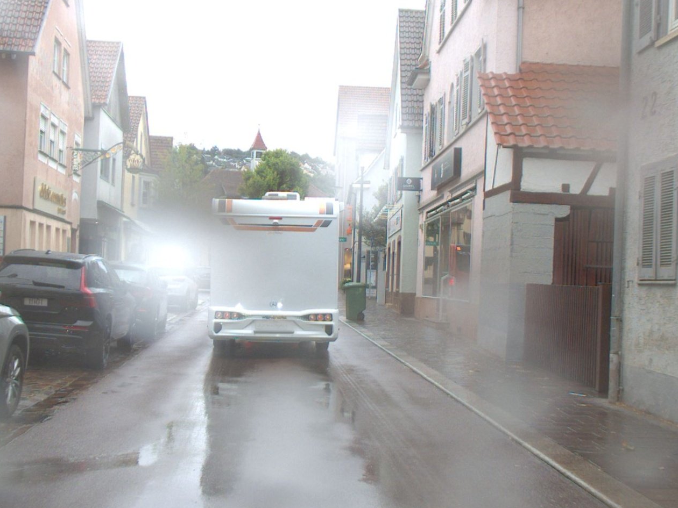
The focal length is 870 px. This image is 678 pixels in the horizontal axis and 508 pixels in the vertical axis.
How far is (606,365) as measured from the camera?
11.8 meters

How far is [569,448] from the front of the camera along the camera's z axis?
7.34 metres

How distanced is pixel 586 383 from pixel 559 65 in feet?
25.4

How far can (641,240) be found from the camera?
32.9 ft

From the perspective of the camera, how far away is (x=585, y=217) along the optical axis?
1542cm

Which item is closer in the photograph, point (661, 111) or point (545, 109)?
point (661, 111)

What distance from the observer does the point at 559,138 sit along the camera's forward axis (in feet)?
50.5

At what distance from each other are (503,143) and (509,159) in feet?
2.38

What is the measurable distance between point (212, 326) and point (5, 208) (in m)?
14.4

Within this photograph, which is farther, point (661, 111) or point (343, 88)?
point (343, 88)

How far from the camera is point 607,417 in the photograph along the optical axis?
899cm

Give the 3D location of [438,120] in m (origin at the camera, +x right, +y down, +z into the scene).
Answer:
(2.87, -3.69, 25.52)

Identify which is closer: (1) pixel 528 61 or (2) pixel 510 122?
(2) pixel 510 122

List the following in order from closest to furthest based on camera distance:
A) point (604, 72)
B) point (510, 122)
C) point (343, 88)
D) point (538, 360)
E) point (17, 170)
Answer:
point (538, 360) < point (510, 122) < point (604, 72) < point (17, 170) < point (343, 88)

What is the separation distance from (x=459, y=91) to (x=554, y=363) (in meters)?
9.79

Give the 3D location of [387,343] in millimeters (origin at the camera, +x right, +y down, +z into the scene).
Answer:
(954, 1690, 17242)

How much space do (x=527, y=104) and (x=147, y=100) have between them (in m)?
35.5

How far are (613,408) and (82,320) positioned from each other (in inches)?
280

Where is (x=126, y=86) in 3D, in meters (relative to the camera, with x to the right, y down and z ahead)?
(-10.15, -7.63, 40.96)

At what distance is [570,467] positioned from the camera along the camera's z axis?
22.4 ft

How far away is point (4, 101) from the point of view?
85.7 ft

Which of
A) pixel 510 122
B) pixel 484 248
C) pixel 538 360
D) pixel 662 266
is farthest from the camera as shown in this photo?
pixel 484 248

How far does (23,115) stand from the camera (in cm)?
2622
